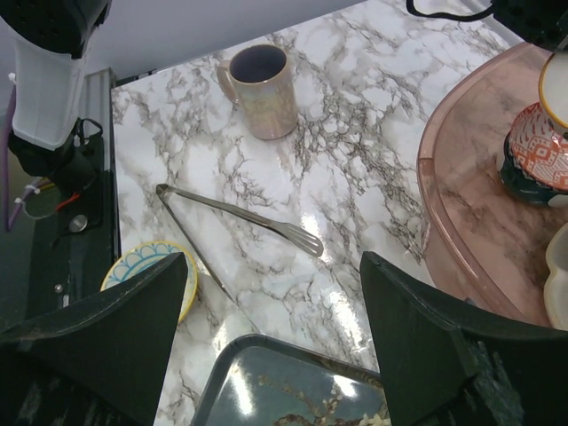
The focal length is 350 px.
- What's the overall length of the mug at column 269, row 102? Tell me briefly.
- Roughly 138 millimeters.
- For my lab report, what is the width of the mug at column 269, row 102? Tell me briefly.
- Somewhere near 89 millimeters.
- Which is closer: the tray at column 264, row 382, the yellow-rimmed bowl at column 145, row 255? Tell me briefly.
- The tray is closer.
